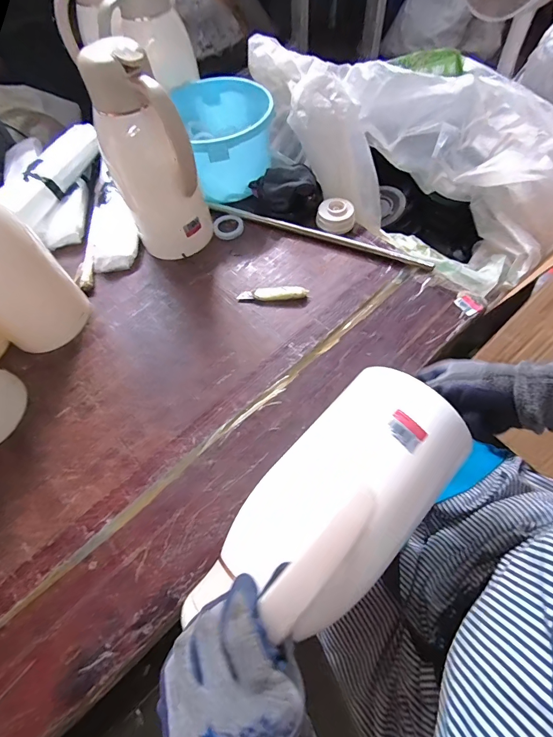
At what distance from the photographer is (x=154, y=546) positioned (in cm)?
44.0

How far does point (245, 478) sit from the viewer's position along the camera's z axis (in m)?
0.472

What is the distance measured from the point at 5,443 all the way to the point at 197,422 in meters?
0.271

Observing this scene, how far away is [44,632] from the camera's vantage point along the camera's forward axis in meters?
0.403

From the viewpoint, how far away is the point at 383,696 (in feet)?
1.304

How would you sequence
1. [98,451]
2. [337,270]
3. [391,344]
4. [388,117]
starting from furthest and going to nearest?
[388,117] > [337,270] > [391,344] > [98,451]

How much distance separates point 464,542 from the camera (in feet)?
1.456

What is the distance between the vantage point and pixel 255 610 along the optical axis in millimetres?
232

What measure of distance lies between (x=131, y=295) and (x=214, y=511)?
0.386 metres

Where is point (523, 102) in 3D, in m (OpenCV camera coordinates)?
(0.459, -0.496, 0.699)

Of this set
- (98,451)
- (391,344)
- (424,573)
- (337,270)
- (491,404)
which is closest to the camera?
(491,404)

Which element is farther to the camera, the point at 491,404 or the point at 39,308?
the point at 39,308

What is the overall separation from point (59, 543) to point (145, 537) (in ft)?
0.348

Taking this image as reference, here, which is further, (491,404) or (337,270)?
(337,270)

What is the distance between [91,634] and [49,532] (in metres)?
0.128

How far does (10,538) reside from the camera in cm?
45.3

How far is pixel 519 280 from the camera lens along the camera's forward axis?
664 millimetres

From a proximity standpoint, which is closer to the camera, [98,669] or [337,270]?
[98,669]

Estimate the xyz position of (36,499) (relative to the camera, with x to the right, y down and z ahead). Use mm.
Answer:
(-305, 167, 474)

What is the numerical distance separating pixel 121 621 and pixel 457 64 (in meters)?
1.173

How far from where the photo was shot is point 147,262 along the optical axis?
0.674 m

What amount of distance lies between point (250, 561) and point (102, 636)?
0.755ft

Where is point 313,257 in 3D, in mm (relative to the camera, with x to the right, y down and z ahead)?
(64, -191, 645)
